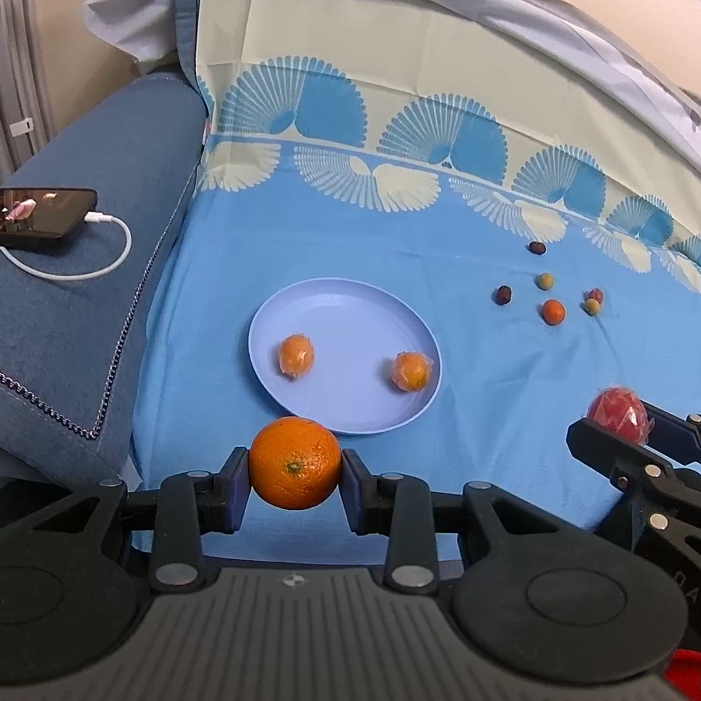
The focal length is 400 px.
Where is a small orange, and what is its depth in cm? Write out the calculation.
Location: (412, 368)
Edge pixels: (411, 352), (411, 391)
Apparent size = 391 - 352 = 39 px
Physical size ≈ 3.9 cm
Depth = focal length · physical size / apparent size = 400 · 3.9 / 39 = 40.0 cm
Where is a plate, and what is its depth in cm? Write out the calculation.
Location: (358, 327)
Edge pixels: (255, 315), (435, 395)
Apparent size = √((435 - 255)² + (395 - 315)²) = 197 px
Physical size ≈ 20.1 cm
Depth = focal length · physical size / apparent size = 400 · 20.1 / 197 = 40.8 cm
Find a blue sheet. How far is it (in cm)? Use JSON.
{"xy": [520, 378], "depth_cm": 42.1}
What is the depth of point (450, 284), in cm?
52.0
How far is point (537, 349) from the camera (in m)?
0.456
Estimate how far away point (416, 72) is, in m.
0.561
